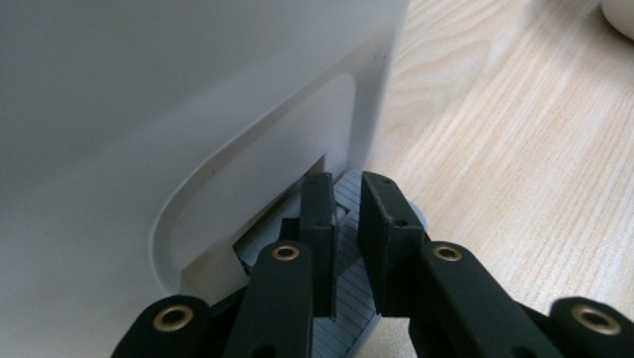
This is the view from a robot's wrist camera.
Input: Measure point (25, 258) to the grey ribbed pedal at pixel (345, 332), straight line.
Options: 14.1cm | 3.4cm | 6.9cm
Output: 6.9cm
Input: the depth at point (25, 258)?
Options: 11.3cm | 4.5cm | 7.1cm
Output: 4.5cm
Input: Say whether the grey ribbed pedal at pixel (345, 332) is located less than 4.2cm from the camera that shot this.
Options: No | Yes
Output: No
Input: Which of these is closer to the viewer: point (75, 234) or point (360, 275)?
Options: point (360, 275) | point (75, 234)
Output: point (75, 234)
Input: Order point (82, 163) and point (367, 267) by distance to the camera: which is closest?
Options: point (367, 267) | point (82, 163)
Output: point (82, 163)
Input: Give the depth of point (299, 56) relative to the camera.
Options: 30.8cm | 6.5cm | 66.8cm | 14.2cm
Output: 6.5cm
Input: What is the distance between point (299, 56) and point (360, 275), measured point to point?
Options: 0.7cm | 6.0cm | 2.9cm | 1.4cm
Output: 6.0cm
